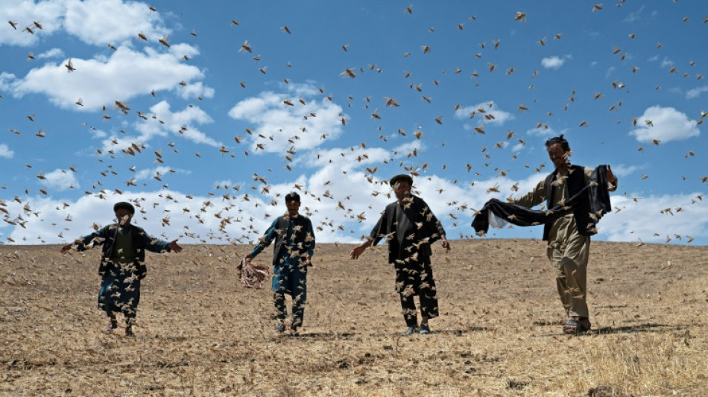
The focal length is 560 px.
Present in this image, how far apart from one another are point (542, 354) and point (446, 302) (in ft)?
26.2

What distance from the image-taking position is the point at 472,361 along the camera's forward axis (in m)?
5.98

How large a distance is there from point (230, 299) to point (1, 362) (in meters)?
8.90

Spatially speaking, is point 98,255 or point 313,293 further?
point 98,255

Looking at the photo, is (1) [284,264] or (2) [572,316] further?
(1) [284,264]

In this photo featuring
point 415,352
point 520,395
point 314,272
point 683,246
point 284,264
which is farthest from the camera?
point 683,246

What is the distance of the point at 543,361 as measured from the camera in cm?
565

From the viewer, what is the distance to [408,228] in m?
8.26

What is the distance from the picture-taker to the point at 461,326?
348 inches

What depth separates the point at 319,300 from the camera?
15.3 meters

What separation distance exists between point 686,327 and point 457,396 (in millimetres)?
4272

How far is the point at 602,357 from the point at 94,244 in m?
7.96

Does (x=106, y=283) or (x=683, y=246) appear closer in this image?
(x=106, y=283)

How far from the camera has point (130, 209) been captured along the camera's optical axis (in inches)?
380

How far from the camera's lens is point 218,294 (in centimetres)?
1684

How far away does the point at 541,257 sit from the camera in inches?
939

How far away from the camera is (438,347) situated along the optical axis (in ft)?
22.2

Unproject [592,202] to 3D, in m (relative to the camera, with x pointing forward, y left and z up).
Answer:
(7.32, -3.14, -0.05)

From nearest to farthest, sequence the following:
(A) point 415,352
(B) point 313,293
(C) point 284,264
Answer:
(A) point 415,352
(C) point 284,264
(B) point 313,293

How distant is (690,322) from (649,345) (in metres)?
2.79

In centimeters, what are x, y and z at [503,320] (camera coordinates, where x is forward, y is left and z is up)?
(948, -255, -209)

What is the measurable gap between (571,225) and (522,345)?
1.85 m

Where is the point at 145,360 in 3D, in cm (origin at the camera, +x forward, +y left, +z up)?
(684, 256, -199)
